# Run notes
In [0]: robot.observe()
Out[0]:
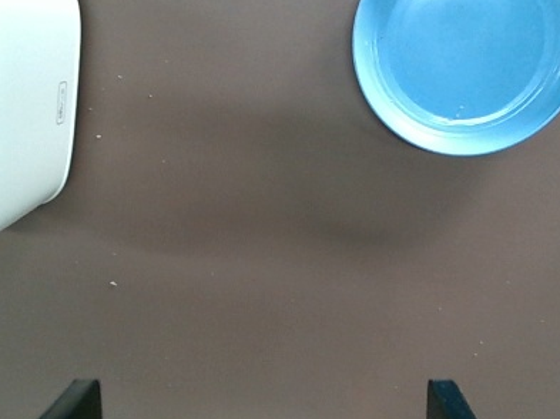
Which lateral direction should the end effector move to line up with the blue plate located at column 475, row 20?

right

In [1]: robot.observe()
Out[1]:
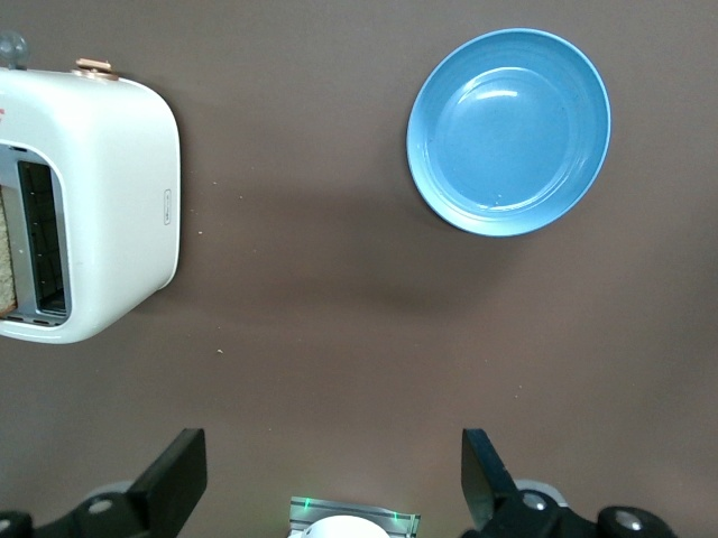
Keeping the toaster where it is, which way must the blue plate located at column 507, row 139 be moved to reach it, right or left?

left

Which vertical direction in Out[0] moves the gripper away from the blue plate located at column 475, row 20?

down

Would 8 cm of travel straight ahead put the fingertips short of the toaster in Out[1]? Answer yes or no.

Yes.

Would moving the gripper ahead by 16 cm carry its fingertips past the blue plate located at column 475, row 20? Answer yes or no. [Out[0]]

No.

